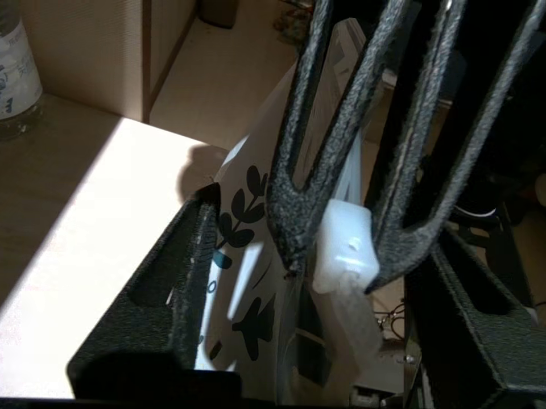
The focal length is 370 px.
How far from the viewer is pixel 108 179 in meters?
0.281

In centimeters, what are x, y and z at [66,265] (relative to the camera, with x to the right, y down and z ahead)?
(-13.2, 3.9, 23.7)

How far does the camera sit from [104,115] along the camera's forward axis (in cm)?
31.4

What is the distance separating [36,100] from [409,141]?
29.4 cm

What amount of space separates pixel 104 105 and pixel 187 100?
1.259 m

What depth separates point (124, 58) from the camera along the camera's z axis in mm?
275

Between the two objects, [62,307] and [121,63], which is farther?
[121,63]

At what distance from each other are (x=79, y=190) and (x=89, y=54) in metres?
0.101

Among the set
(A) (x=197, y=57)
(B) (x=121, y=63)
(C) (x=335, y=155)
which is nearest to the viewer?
(C) (x=335, y=155)

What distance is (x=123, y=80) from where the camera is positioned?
291 mm

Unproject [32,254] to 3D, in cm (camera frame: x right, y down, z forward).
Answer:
(-15.2, 3.2, 23.4)

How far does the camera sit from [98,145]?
0.970 ft

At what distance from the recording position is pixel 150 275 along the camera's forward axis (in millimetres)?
82

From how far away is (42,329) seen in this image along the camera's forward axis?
0.212 m

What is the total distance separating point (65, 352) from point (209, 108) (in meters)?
1.388

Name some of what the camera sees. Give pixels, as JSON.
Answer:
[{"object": "printed bag", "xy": [245, 250]}]

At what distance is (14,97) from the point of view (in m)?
0.253

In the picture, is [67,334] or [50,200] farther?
[50,200]
